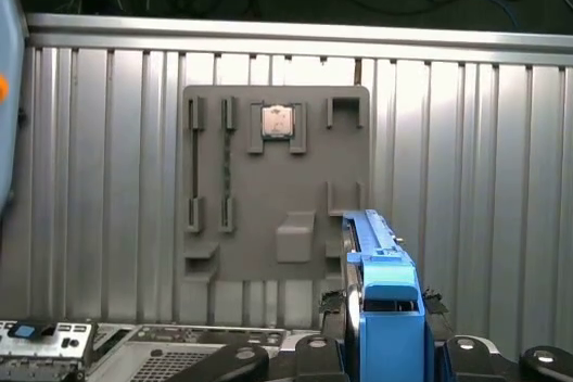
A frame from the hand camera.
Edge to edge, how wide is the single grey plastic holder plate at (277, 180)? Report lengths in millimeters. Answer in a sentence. The width of the single grey plastic holder plate at (277, 180) is 204 mm.
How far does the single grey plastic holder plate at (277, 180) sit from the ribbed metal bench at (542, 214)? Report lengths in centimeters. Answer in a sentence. Between the ribbed metal bench at (542, 214) and the single grey plastic holder plate at (277, 180), the distance is 30.8 cm.
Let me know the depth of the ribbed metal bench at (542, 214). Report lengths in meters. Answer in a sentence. In this image, the depth of the ribbed metal bench at (542, 214) is roughly 0.498 m.
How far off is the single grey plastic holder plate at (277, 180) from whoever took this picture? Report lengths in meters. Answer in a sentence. From the lens, the single grey plastic holder plate at (277, 180) is about 0.477 m away.
